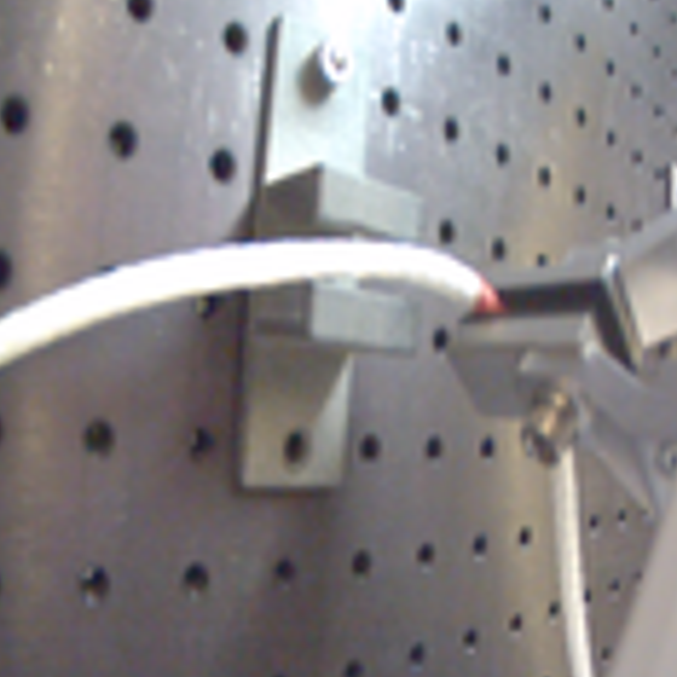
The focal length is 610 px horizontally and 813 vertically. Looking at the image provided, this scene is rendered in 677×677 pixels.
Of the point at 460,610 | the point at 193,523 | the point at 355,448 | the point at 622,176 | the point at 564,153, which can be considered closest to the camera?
the point at 193,523

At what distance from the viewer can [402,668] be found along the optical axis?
178mm

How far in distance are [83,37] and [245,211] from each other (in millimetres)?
50

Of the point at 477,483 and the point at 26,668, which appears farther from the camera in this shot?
the point at 477,483

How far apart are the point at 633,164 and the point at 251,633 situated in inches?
9.15

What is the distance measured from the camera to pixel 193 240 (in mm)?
137

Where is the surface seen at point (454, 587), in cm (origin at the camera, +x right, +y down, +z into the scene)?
(3.8, 6.1, 19.0)

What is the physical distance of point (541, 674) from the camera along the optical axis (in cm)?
22.3

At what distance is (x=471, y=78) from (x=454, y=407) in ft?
0.27

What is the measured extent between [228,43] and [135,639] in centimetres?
11.4

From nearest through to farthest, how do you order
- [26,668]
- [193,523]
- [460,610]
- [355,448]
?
1. [26,668]
2. [193,523]
3. [355,448]
4. [460,610]

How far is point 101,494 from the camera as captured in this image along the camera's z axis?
0.12 m

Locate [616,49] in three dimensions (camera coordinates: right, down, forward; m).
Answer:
(0.129, -0.101, 0.251)

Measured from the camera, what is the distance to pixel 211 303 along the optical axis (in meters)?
0.15

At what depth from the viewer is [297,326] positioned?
12.6 cm

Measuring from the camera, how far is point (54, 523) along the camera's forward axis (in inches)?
4.69

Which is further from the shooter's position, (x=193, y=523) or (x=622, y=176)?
(x=622, y=176)

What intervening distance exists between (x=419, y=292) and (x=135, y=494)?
0.301ft

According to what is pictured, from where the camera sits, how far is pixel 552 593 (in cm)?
22.5

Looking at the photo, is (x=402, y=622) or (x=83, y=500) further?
(x=402, y=622)

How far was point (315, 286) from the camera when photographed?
0.12 m

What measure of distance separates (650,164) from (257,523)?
23.5 cm

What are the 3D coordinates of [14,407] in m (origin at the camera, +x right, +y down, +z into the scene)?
(-0.067, 0.011, 0.114)
